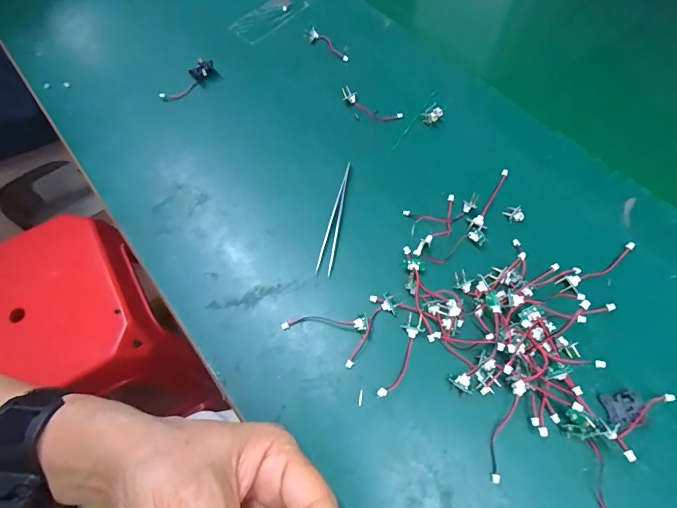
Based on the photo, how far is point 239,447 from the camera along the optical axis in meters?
0.199

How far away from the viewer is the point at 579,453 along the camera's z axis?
23.3cm

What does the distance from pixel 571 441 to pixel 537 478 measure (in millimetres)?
31

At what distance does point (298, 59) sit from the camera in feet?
1.454

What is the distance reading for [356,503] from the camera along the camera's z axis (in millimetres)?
228

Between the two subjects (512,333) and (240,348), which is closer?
(512,333)

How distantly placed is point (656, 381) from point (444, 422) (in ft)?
0.478

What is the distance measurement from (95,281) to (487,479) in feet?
2.170

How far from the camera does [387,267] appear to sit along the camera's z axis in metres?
0.292

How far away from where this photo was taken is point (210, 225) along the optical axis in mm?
323

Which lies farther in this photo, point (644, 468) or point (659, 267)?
point (659, 267)

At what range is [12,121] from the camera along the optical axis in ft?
2.345

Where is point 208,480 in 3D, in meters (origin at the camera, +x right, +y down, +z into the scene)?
(-0.059, 0.103, 0.176)

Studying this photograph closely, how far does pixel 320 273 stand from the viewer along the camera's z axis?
295mm

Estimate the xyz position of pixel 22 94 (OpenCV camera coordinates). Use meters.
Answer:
(-0.583, -0.293, 0.714)

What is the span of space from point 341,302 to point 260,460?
0.385 ft

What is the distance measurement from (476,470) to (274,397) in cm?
13.1

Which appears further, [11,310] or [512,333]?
[11,310]

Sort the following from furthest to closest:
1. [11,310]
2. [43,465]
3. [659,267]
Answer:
[11,310], [659,267], [43,465]

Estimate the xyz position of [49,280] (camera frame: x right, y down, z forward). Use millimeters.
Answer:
(-477, 43, 639)

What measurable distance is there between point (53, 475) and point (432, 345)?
0.239m

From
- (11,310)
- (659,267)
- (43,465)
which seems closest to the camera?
(43,465)

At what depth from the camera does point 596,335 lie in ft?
0.874
